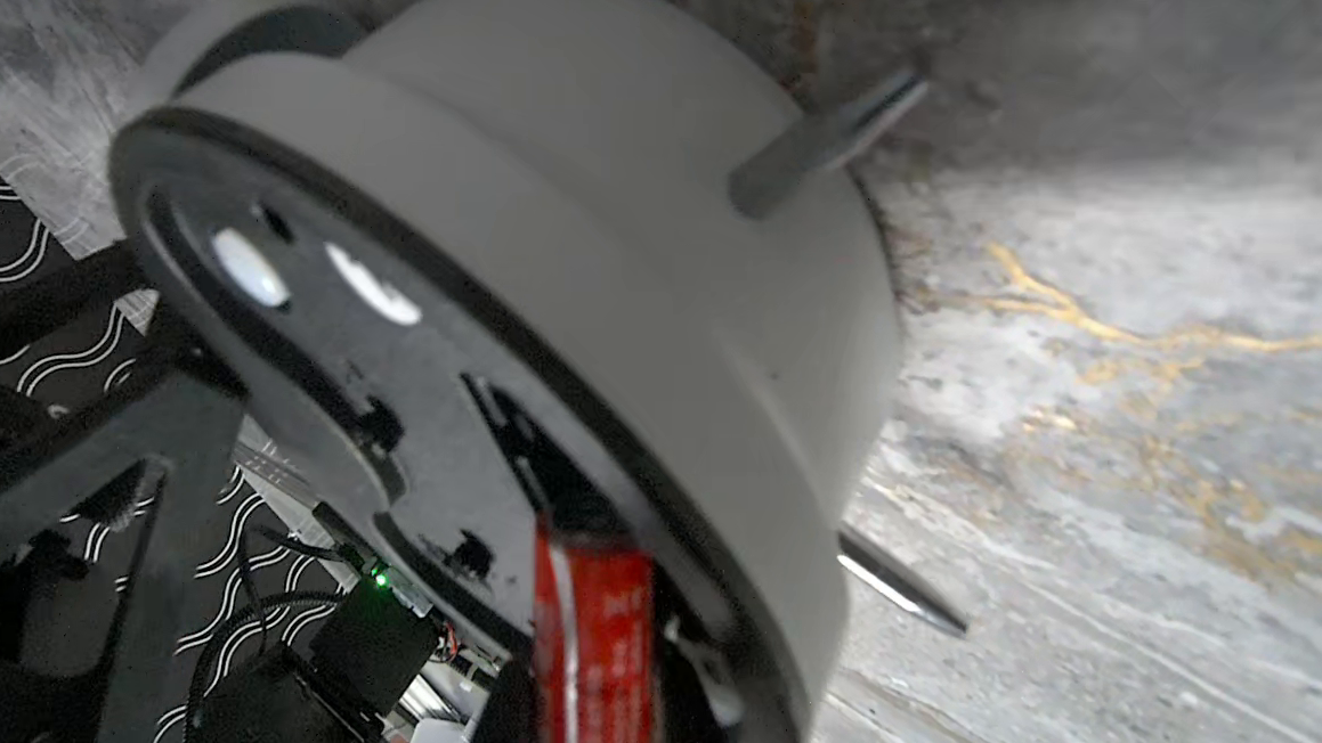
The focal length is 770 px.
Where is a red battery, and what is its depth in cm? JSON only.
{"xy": [595, 605], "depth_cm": 7.6}
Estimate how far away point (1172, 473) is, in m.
0.100
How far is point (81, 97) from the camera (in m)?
0.286
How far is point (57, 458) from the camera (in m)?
0.121
